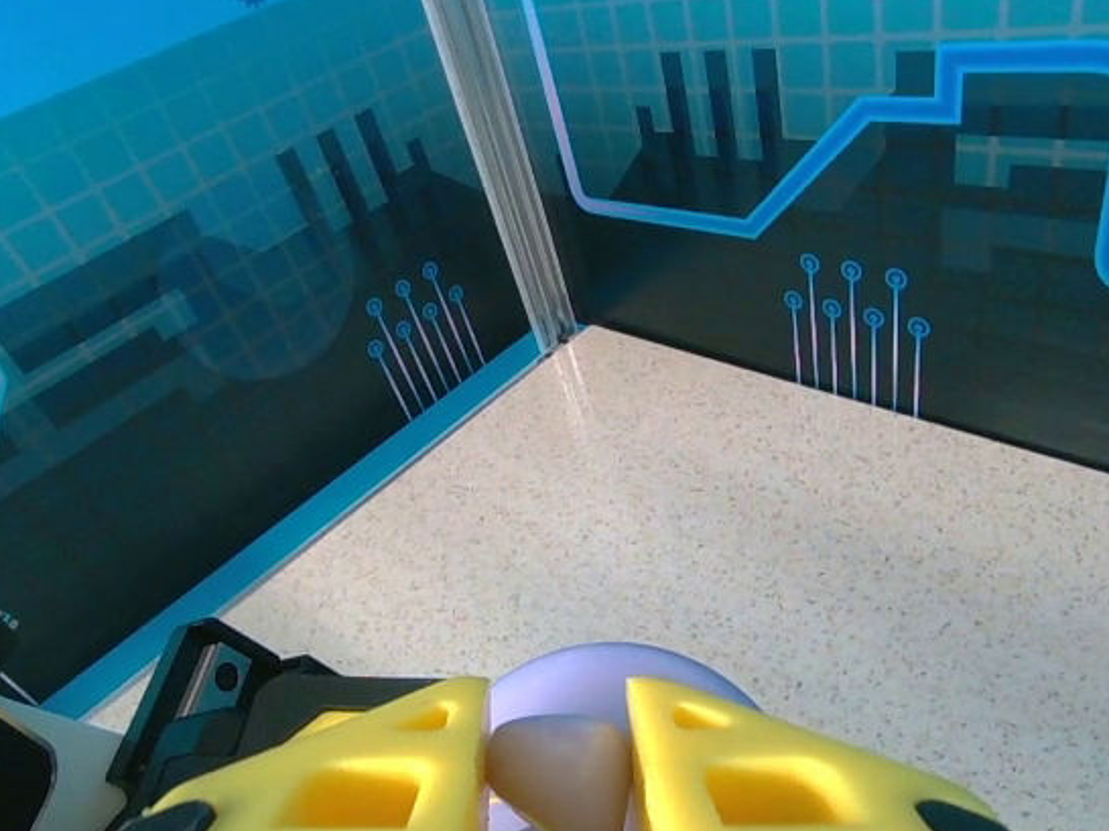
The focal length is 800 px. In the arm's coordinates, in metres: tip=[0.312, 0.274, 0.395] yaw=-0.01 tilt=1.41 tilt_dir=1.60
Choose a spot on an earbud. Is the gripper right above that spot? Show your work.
Earbud: at (565, 764)
Going straight down, the gripper lands at: (559, 718)
Offset right in the picture: about 0.001 m
Offset up in the picture: about -0.007 m
Picture right, in the arm's axes = (cos(yaw), sin(yaw)) = (cos(-0.01), sin(-0.01)) = (1.000, -0.010)
Picture up, in the arm's axes = (-sin(yaw), cos(yaw)) = (0.010, 1.000)
Move = offset right * picture right + offset up * picture up = 0.001 * (1.000, -0.010) + (-0.007) * (0.010, 1.000) = (0.001, -0.007) m
Goal = tip + move = (0.312, 0.274) + (0.001, -0.007) = (0.313, 0.267) m
Length of the move = sqrt(0.001^2 + (-0.007)^2) = 0.007 m
Lined up (within 0.02 m)? 0.007 < 0.02, so yes
